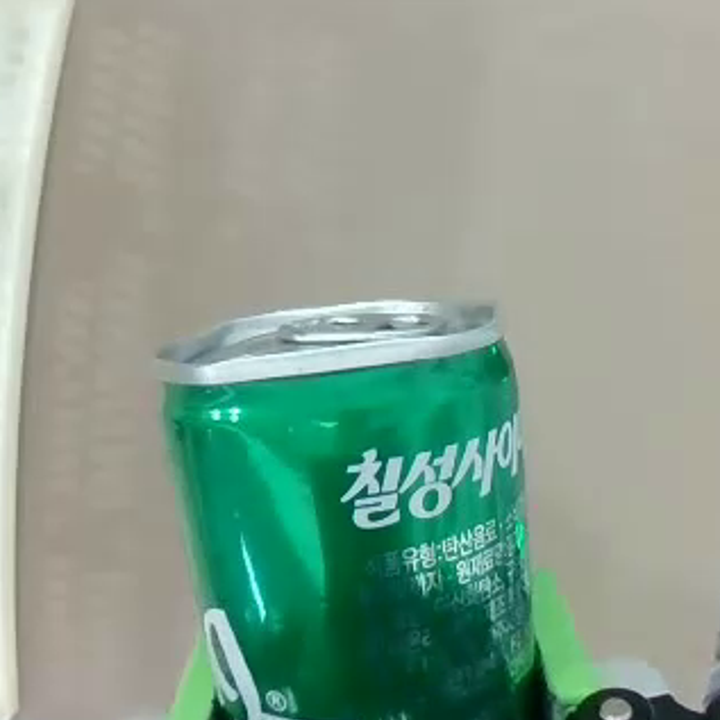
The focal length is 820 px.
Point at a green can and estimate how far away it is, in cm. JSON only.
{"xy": [364, 562], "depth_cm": 10.0}
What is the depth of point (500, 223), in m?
0.356
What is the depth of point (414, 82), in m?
0.353
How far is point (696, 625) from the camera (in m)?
0.364
